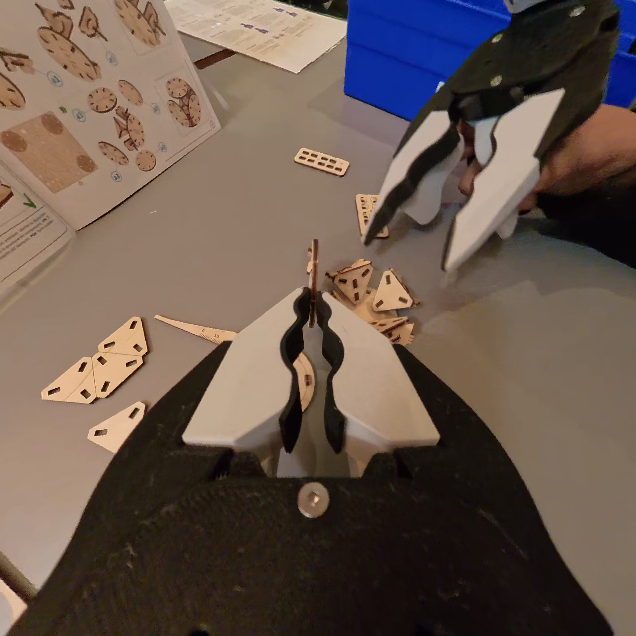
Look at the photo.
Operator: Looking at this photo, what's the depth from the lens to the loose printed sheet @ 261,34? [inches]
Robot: Approximately 16.0 inches.
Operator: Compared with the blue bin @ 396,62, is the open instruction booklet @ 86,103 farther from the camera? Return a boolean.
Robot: False
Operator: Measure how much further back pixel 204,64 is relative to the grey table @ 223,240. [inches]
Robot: Approximately 5.2 inches.
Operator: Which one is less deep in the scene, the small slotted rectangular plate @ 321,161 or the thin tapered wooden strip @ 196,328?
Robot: The thin tapered wooden strip.
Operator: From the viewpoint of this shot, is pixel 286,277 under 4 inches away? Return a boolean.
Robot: False
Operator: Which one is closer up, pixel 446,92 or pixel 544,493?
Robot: Pixel 544,493.
